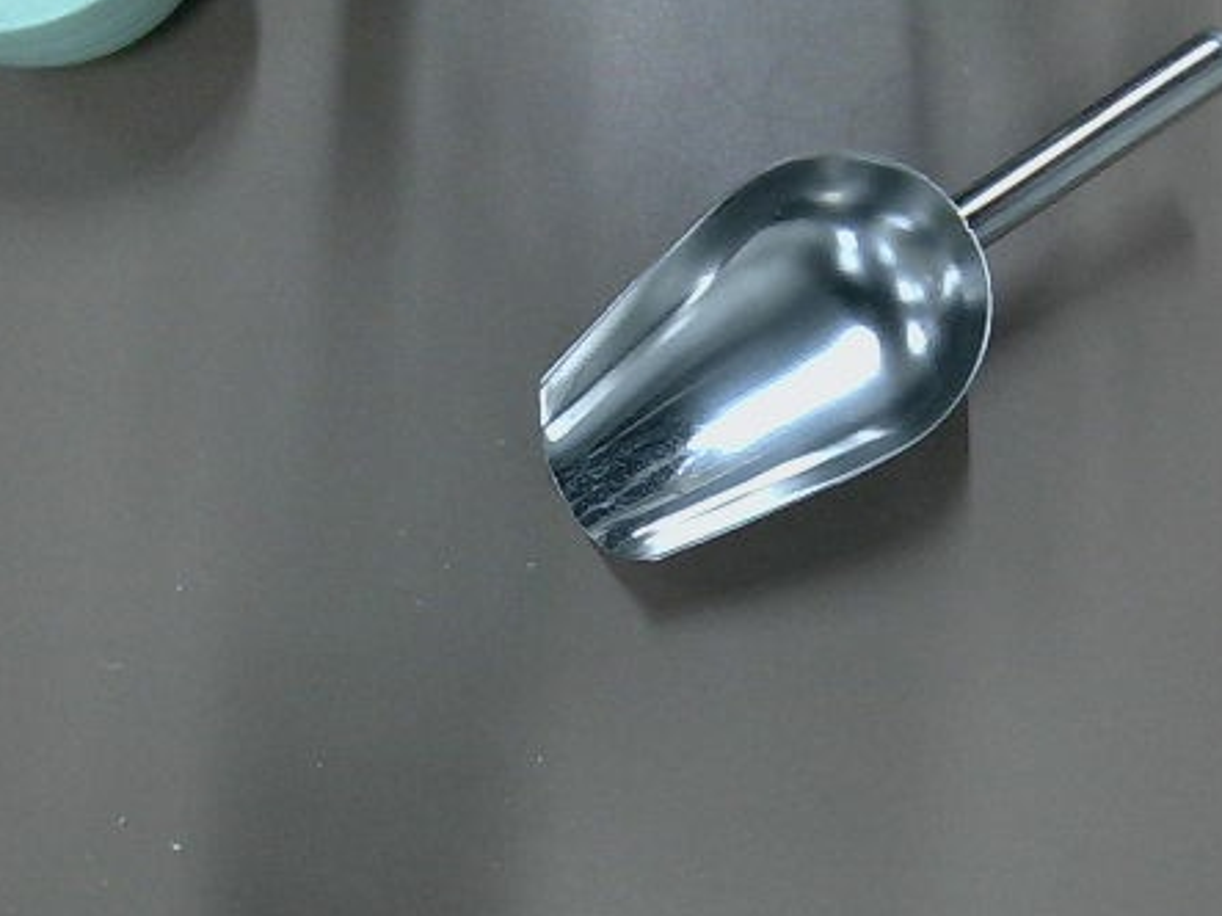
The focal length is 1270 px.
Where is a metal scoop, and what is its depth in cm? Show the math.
Pixel: (806, 332)
Endpoints: (550, 466), (1124, 153)
Size in pixels = √((1124 - 550)² + (466 - 153)²) = 654 px
Physical size ≈ 19.8 cm
Distance = focal length · physical size / size in pixels = 1270 · 19.8 / 654 = 38.4 cm
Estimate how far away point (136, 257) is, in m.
0.430
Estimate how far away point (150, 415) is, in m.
0.423
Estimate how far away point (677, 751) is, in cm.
40.5
